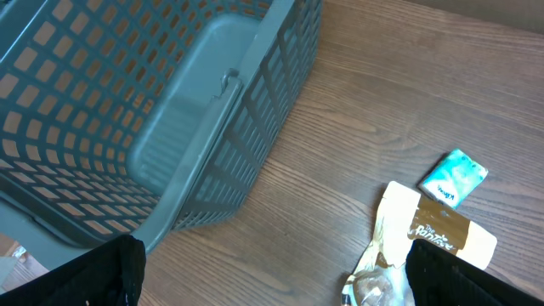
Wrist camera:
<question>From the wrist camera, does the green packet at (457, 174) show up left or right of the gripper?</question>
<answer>right</answer>
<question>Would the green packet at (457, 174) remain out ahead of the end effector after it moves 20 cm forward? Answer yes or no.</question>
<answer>yes</answer>
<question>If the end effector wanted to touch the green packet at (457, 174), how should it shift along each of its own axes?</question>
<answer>right 25.5 cm; down 12.0 cm; forward 25.7 cm</answer>
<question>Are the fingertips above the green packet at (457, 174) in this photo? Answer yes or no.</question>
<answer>no</answer>
